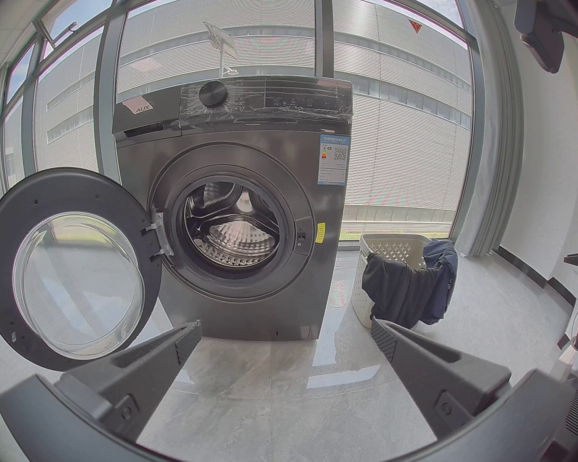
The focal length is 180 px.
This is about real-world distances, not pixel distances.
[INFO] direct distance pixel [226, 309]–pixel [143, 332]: 18.3 inches.
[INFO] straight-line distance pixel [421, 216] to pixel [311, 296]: 55.8 inches.
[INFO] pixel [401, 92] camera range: 38.2 inches.
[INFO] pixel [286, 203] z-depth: 16.8 inches.
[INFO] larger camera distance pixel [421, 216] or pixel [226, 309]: Pixel [421, 216].
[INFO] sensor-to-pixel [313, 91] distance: 12.5 inches.
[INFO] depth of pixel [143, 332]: 23.1 inches.
